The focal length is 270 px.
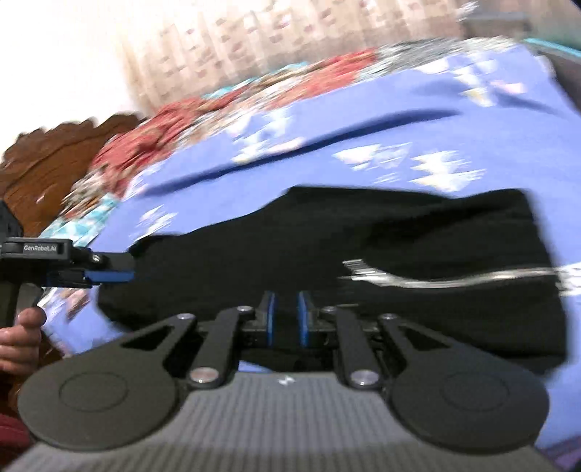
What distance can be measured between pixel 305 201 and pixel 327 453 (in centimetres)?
31.6

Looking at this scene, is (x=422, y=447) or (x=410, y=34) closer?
(x=422, y=447)

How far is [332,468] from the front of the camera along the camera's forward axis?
0.109ft

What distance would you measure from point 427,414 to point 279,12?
54.91 inches

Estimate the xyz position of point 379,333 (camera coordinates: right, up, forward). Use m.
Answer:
(0.029, -0.030, 0.081)

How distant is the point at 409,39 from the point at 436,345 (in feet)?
4.409

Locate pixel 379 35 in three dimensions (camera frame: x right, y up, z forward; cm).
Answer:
(40.1, 93.0, 90.9)

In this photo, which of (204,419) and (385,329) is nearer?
(204,419)

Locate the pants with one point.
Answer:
(418,232)

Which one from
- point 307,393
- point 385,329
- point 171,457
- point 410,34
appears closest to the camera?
point 171,457

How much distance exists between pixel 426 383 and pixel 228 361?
5.1cm

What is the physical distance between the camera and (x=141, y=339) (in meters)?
0.072

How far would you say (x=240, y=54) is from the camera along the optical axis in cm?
107.9

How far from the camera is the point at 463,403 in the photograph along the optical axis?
0.141 feet

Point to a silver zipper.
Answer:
(435,283)

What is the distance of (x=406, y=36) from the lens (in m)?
0.875

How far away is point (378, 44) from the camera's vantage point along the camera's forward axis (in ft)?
3.094

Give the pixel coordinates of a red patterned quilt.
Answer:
(218, 105)

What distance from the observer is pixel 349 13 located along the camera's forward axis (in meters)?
0.865

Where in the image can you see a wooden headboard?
[55,153]

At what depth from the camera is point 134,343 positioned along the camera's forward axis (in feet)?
0.227
